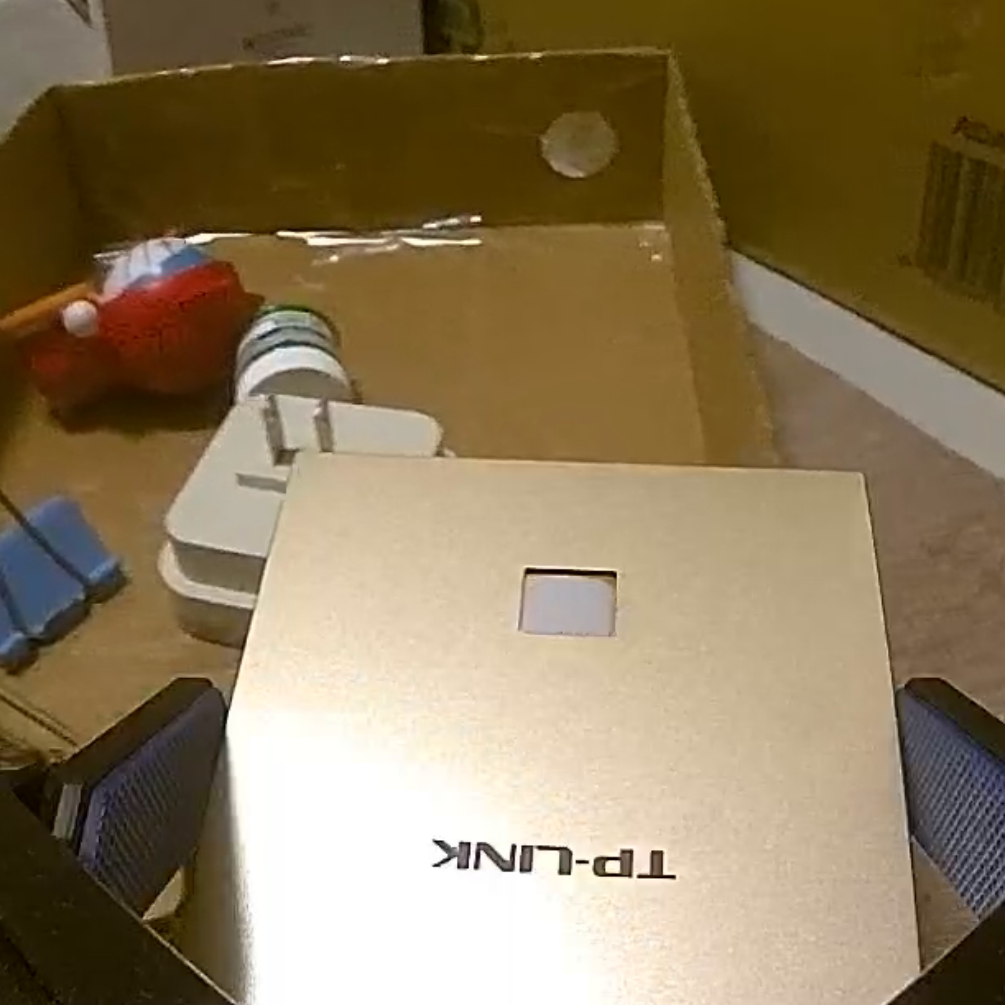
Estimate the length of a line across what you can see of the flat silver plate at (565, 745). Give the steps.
True span ≈ 7.3 cm
Edge pixels: (226, 741), (900, 761)
Apparent span = √((900 − 226)² + (761 − 741)²) = 674 px
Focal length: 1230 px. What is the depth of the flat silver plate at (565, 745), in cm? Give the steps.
Distance from the camera = focal length × true span / apparent span = 1230 × 7.3 / 674 = 13.3 cm
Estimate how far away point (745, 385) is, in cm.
26.0
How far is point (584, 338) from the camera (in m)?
0.37
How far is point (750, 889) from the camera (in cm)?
11.5
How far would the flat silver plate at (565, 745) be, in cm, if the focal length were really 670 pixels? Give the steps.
Distance from the camera = focal length × true span / apparent span = 670 × 7.3 / 674 = 7.3 cm
